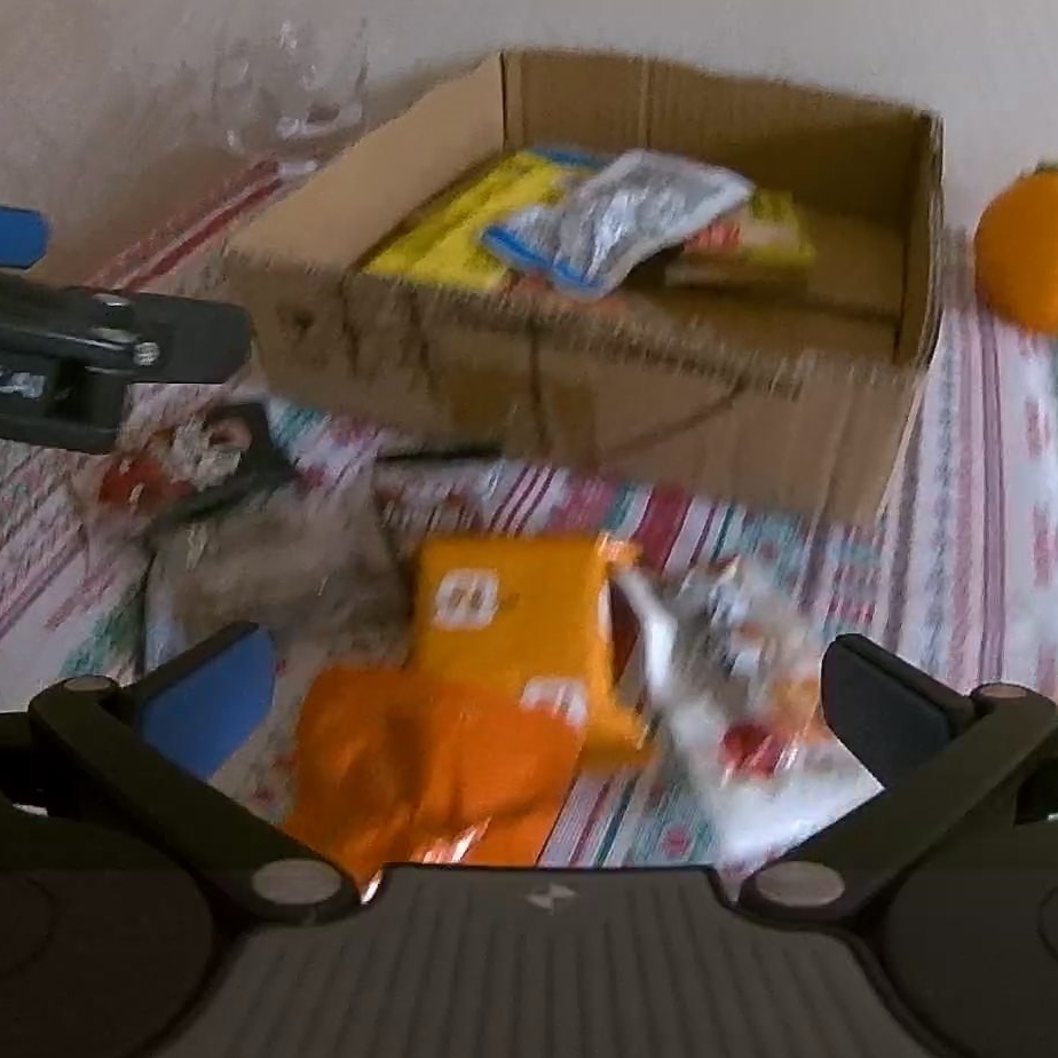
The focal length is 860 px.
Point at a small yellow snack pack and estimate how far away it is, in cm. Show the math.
Pixel: (512, 615)
Edge pixels: (414, 649), (613, 651)
Span in pixels = √((613 - 414)² + (651 - 649)²) = 199 px
Physical span ≈ 5.3 cm
Distance from the camera = focal length × physical span / span in pixels = 860 × 5.3 / 199 = 22.9 cm
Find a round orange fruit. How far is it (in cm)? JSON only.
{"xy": [1052, 259], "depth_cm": 34.5}
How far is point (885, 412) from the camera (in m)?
0.23
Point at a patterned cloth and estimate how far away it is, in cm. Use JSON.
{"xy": [1034, 549], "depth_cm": 27.1}
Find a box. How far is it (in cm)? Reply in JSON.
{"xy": [780, 403], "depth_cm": 24.5}
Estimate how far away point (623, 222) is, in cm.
36.8
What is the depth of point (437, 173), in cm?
43.7
